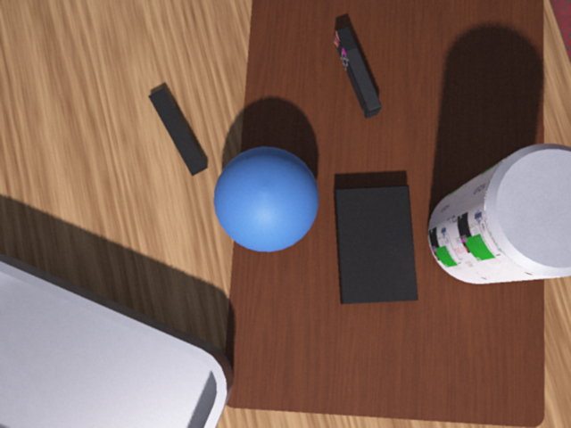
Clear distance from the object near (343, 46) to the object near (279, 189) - 0.062 m
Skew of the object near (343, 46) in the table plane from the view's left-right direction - 69°
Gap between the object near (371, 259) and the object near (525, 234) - 0.012 m
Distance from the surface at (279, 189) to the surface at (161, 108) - 0.123 m
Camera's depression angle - 82°
